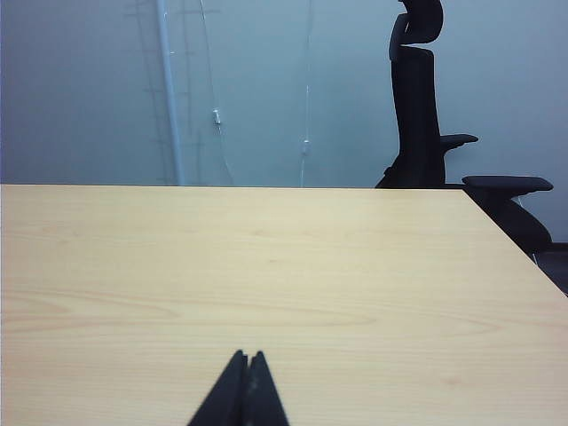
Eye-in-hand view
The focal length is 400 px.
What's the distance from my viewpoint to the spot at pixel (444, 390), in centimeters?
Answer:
Approximately 32.0 cm.
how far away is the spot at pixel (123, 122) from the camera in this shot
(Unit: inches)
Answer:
Depth: 76.8 in.
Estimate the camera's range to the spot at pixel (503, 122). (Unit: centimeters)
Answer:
Looks like 192.4 cm.
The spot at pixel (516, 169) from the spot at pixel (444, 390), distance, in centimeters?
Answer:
200.0 cm or so.
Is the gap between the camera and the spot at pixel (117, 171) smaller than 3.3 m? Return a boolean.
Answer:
true
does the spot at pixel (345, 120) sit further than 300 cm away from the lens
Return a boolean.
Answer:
false
